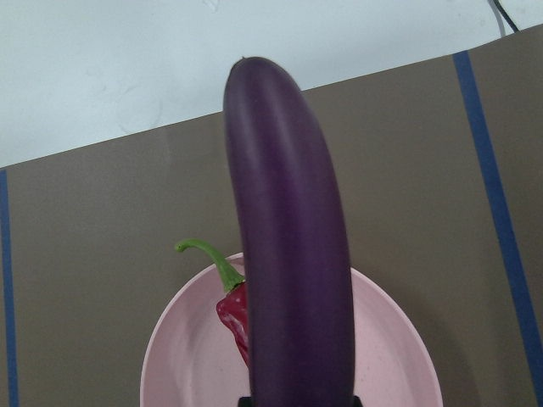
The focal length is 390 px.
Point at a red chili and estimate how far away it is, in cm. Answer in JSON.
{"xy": [231, 309], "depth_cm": 25.1}
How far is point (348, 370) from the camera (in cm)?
12.9
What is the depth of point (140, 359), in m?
0.317
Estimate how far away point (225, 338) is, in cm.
29.5
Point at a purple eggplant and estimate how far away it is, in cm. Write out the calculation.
Position in the image: (282, 170)
Edge pixels: (242, 237), (344, 227)
Size in the image = √((344 - 242)² + (237 - 227)²) = 102 px
Real size ≈ 3.4 cm
Distance = focal length · real size / size in the image = 390 · 3.4 / 102 = 13.0 cm
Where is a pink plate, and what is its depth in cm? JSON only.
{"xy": [195, 368], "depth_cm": 29.5}
